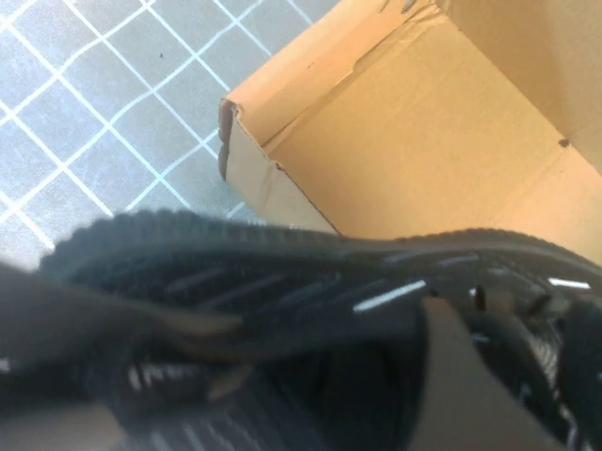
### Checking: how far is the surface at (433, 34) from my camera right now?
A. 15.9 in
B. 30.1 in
A

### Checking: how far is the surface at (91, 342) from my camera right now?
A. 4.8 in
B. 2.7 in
A

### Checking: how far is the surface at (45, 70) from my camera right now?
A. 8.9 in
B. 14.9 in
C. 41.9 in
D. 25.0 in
B

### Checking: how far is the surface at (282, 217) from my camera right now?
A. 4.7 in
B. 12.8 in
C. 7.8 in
B

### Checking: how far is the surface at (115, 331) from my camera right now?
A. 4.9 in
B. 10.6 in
A

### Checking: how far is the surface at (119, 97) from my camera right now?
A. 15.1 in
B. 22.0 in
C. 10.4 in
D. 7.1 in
A

